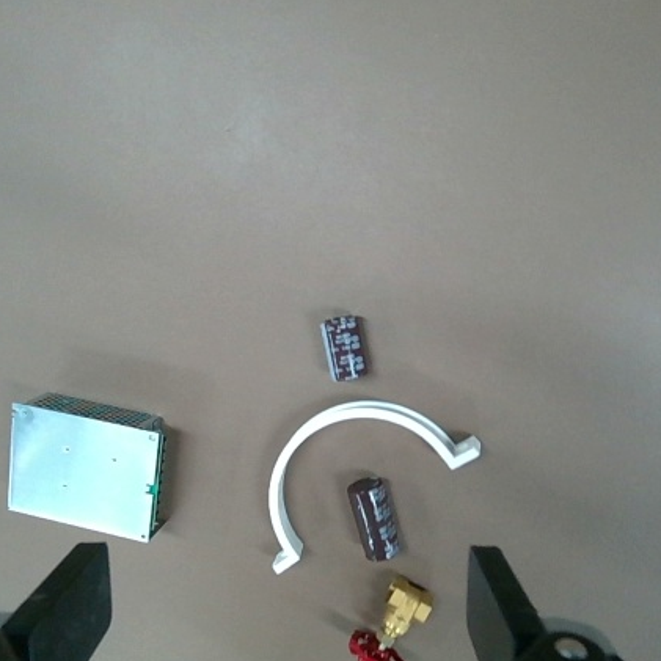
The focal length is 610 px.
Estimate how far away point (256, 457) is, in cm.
51.8
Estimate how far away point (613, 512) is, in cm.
48.2
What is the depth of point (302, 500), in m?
0.519
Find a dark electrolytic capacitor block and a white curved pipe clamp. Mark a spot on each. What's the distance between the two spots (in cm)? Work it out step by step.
Dark electrolytic capacitor block: at (369, 495), depth ≈ 48.2 cm
White curved pipe clamp: at (459, 452), depth ≈ 47.3 cm
Gap in the image plane ≈ 7.7 cm
Depth gap = 48.2 − 47.3 = 0.9 cm
Distance = √(gap in the image plane² + depth gap²) = √(7.7² + 0.9²) = 7.8 cm
